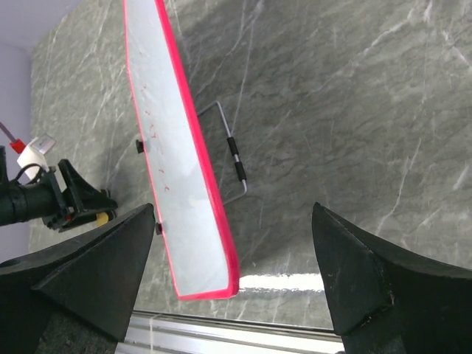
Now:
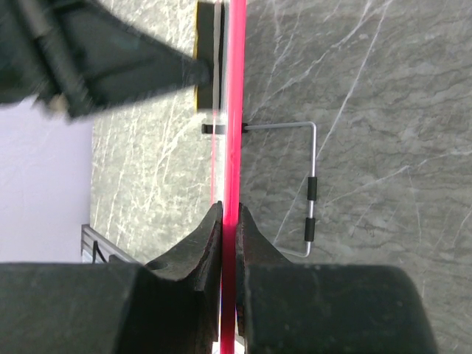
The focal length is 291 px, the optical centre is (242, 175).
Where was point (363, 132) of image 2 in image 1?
[258, 100]
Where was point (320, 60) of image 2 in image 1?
[220, 66]
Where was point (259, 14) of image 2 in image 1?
hidden
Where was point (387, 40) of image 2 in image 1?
[258, 41]
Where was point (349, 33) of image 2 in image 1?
[235, 44]
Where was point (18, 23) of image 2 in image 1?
out of view
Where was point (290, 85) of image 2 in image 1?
[204, 88]
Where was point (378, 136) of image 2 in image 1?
[268, 99]
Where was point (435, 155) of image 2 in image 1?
[303, 96]
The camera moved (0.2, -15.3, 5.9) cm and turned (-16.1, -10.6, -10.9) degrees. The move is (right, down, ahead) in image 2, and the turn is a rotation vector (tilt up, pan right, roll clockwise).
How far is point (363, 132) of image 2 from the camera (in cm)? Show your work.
Match in image 1: (258, 100)
Lens distortion: small
With the camera's turn undone = (258, 100) rotated by (16.1, 10.6, 10.9) degrees = (344, 10)
Disparity in y = 10 − 132 = -122 px
Pixels from centre = 10 − 175 = -165 px
Depth = (focal length × move down − pixels from centre × move ahead) / disparity = (291 × (-15.3) − (-165) × 5.9) / (-122) = (-4452.3 − (-973.5)) / (-122) = -3478.8 / (-122) = 28.5 cm
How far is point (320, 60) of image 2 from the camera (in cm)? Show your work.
Match in image 1: (220, 66)
Lens distortion: small
With the camera's turn undone = (220, 66) rotated by (16.1, 10.6, 10.9) degrees = (309, -40)
Disparity in y = -40 − 60 = -100 px
Pixels from centre = -40 − 175 = -215 px
Depth = (focal length × move down − pixels from centre × move ahead) / disparity = (291 × (-15.3) − (-215) × 5.9) / (-100) = (-4452.3 − (-1268.5)) / (-100) = -3183.8 / (-100) = 31.8 cm
